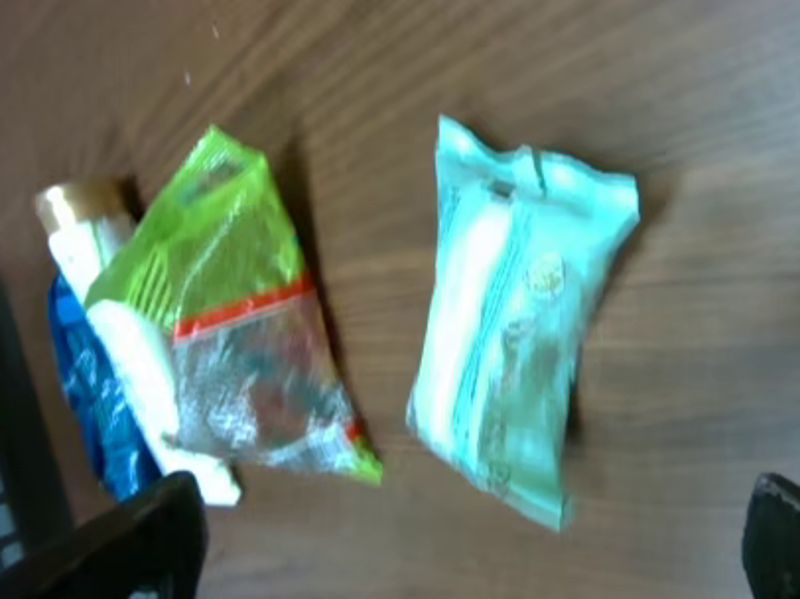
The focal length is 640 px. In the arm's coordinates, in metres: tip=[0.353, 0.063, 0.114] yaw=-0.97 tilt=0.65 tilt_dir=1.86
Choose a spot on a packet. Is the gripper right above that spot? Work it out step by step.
Packet: pixel (536, 215)
Where the gripper would land: (716, 307)
Error right in the image ≈ -0.045 m
Error up in the image ≈ 0.027 m
Image right, in the arm's axes = (cos(yaw), sin(yaw)) = (cos(-0.97), sin(-0.97)) = (0.565, -0.825)
Image up, in the arm's axes = (-sin(yaw), cos(yaw)) = (0.825, 0.565)
Move = error right · image right + error up · image up = -0.045 · (0.565, -0.825) + 0.027 · (0.825, 0.565) = (-0.003, 0.052) m
Goal = tip + move = (0.353, 0.063) + (-0.003, 0.052) = (0.350, 0.115) m
Distance to move = √((-0.003)² + 0.052²) = 0.052 m
Lined up (within 0.02 m)? 0.052 ≥ 0.02, so no
